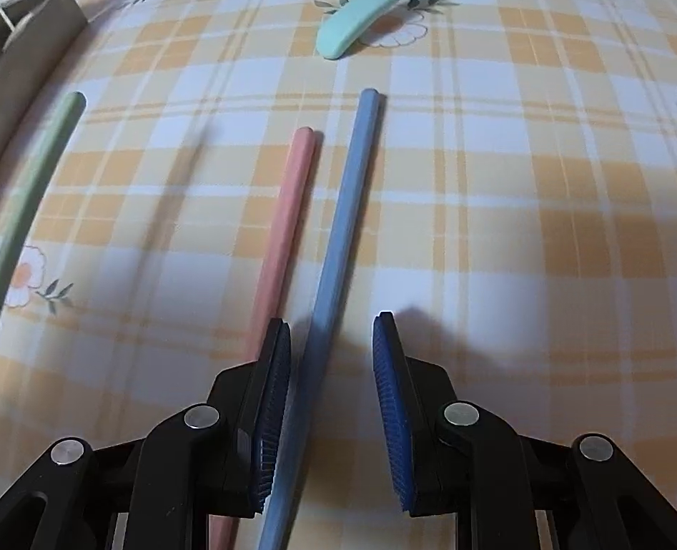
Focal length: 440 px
In this photo, does the counter at column 550, row 182 lie less than 8 cm from the point the shot was taken from?
No
Which is nearer to us in this shot, point column 76, row 500 or point column 164, row 35? Reply in plain English.
Measured from the camera, the closer of point column 76, row 500 and point column 164, row 35 is point column 76, row 500.
closest to cam between point column 427, row 46 and point column 183, row 455? Reply in plain English.
Between point column 183, row 455 and point column 427, row 46, the nearer to the camera turns out to be point column 183, row 455.
Need to know if point column 165, row 31 is further from the camera than point column 254, row 251.
Yes
What's the distance to point column 381, row 209 from the camera position? Reply in plain English.
Measured from the camera, point column 381, row 209 is 15.0 cm away.
Find the real distance, not the image one, between point column 165, row 31 and point column 254, row 251. Reply in plain English.
Point column 165, row 31 and point column 254, row 251 sit about 16.6 cm from each other.
